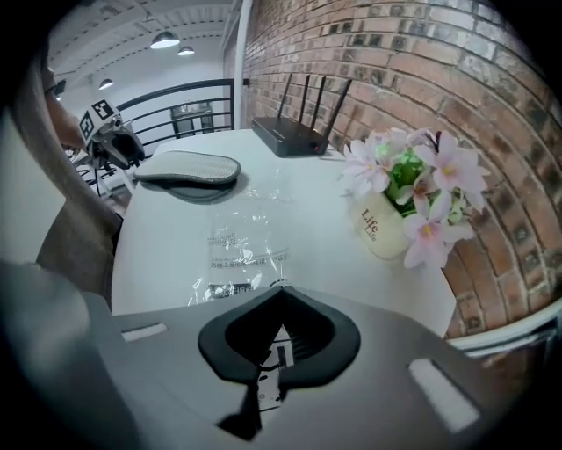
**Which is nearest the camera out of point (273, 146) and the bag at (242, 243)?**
bag at (242, 243)

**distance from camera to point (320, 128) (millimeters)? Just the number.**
469

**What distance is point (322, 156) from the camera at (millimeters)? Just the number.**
377

